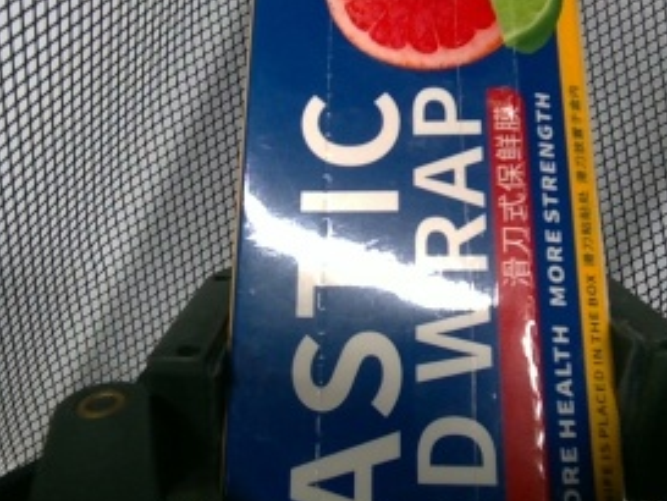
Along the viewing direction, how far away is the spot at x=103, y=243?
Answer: around 19.8 cm
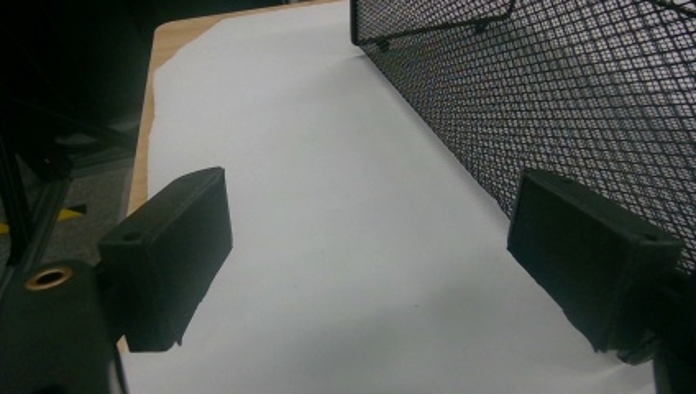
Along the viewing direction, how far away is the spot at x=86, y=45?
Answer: around 116.8 cm
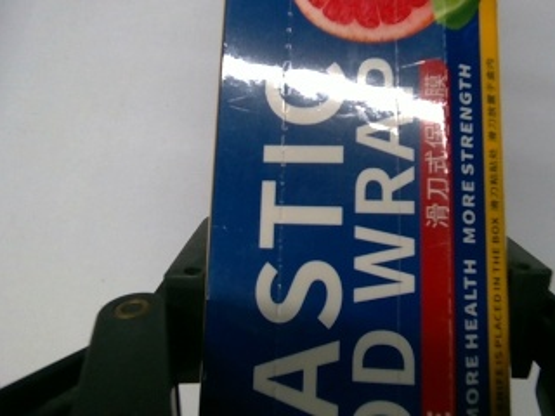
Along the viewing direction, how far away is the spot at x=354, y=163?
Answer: around 7.1 cm
